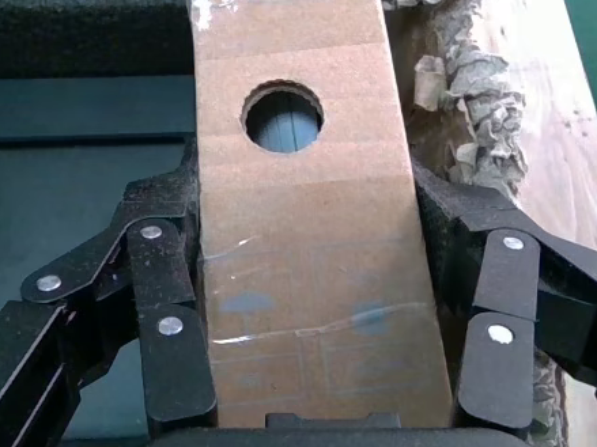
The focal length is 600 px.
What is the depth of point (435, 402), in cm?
12.0
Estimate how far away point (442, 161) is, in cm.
15.6
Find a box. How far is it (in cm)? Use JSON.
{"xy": [325, 351], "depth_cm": 12.3}
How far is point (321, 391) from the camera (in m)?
0.12
